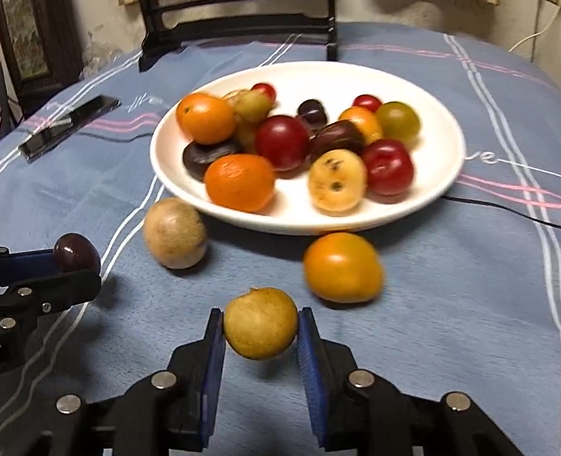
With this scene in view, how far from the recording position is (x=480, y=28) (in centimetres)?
80.5

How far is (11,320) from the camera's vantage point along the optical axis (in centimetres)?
8.8

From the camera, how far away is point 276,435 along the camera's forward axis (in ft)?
0.406

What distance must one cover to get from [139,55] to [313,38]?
352 mm

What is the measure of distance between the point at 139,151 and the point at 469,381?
1.063 feet

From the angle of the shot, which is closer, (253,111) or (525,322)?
(525,322)

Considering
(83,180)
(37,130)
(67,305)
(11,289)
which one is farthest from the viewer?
(37,130)

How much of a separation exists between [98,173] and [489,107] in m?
0.436

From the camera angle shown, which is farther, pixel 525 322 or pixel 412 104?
pixel 412 104

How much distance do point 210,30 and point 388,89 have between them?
0.388m

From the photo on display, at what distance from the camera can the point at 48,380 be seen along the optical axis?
5.48 inches

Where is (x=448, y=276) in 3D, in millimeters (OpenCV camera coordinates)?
(100, 28, 173)

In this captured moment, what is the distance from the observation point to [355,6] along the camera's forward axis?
3.034ft

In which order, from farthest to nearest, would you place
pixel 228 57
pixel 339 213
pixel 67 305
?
pixel 228 57, pixel 339 213, pixel 67 305

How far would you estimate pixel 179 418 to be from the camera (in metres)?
0.064

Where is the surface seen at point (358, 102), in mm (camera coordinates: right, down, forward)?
(70, -112, 268)

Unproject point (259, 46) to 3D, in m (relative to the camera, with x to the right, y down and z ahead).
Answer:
(-0.034, -0.321, 0.507)

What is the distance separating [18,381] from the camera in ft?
0.446

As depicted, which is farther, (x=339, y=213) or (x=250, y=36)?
(x=250, y=36)

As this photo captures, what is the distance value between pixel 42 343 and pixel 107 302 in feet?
0.185

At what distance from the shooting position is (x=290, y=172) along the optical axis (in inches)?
9.59

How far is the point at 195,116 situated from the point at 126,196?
0.094m

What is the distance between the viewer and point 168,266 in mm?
183
